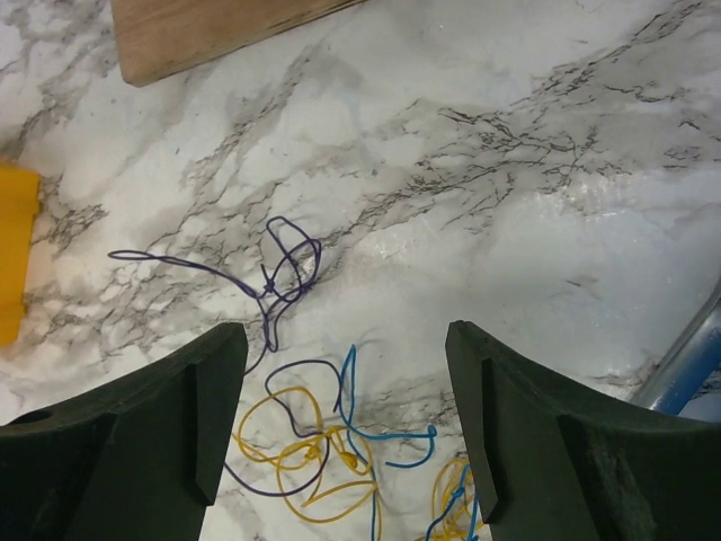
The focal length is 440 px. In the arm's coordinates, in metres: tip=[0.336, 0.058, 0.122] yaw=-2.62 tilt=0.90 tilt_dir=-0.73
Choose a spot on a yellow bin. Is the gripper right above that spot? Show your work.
Yellow bin: pixel (18, 185)
Where the gripper would land: (423, 301)
Gap right in the image ≈ -0.309 m
Gap up in the image ≈ 0.085 m
Image right, in the arm's axes = (cos(yaw), sin(yaw)) = (cos(-2.62), sin(-2.62)) = (-0.867, -0.498)
Image up, in the arm's axes = (-sin(yaw), cos(yaw)) = (0.498, -0.867)
Move = gap right × image right + gap up × image up = -0.309 × (-0.867, -0.498) + 0.085 × (0.498, -0.867) = (0.310, 0.080) m
Goal = tip + move = (0.336, 0.058) + (0.310, 0.080) = (0.646, 0.138) m
Length of the move = √(0.310² + 0.080²) = 0.320 m
Lined up (within 0.02 m)? 0.320 ≥ 0.02, so no
